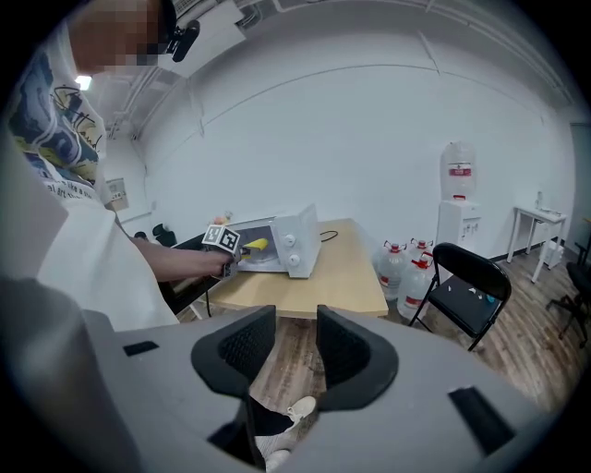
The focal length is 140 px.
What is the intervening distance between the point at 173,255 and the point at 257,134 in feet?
4.302

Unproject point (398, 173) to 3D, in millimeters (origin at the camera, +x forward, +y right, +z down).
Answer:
(948, 839, -520)

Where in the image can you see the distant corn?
(257, 245)

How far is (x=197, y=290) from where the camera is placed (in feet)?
1.628

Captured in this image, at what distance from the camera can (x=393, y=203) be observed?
103.4 cm

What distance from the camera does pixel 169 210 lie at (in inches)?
68.82

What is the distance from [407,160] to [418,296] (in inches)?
41.52

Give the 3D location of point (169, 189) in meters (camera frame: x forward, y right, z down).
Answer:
(1.613, -1.909, -0.697)

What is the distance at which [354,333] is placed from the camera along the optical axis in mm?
63

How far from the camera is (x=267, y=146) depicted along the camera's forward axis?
114.4 cm

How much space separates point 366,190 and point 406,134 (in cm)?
62.0

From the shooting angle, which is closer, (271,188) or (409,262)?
(409,262)

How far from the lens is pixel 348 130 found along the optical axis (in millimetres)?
947

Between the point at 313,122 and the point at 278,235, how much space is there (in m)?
1.112

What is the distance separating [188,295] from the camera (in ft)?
1.511

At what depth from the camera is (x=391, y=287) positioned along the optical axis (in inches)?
41.47

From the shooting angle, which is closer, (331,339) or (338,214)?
(331,339)

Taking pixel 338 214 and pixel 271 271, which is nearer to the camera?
pixel 271 271
